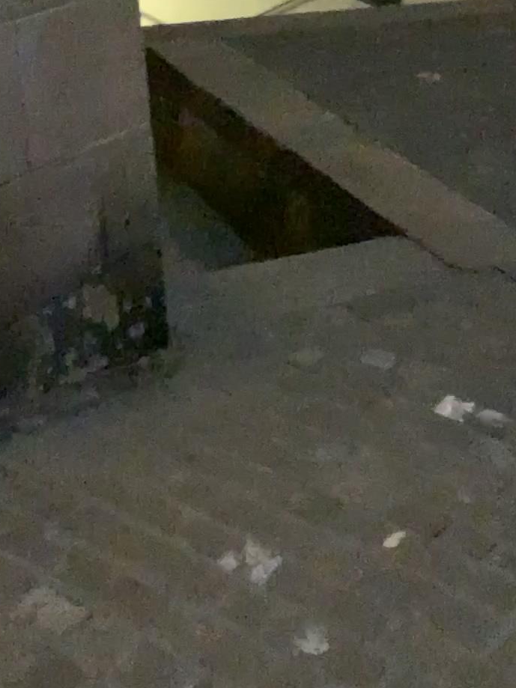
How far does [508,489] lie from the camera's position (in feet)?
7.89

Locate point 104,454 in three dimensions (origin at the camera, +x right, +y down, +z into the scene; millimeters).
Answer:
(-298, 215, 2386)

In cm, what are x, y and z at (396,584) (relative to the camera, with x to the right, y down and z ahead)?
(24, 41, 210)

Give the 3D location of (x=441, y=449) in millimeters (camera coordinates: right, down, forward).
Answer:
(384, 220, 2519)

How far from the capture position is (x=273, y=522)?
2237 mm

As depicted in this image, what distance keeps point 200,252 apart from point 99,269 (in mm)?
1716

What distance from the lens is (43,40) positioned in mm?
2284

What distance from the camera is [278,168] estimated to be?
14.9ft

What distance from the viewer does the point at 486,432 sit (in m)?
2.59

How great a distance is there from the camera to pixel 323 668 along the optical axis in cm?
189

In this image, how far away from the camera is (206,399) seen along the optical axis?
8.73 feet

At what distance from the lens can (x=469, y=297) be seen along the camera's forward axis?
10.4 feet

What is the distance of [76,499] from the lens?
2.22 m
